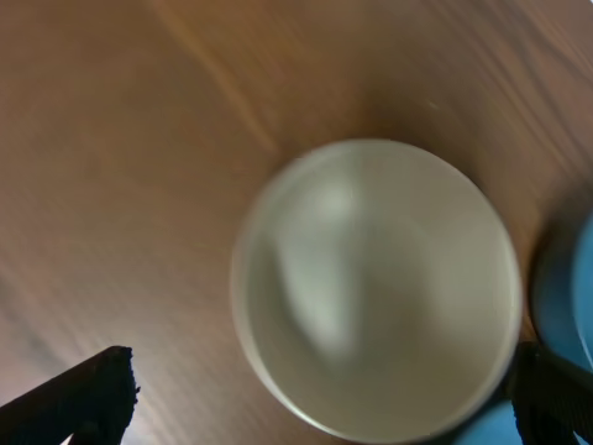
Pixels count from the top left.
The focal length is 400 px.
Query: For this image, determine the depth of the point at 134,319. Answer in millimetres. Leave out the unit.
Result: 257
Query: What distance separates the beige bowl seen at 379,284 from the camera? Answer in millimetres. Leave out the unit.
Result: 289
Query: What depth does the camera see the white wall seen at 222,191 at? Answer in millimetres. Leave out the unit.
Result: not in frame
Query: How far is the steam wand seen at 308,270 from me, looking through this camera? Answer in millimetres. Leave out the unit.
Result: steam wand not visible
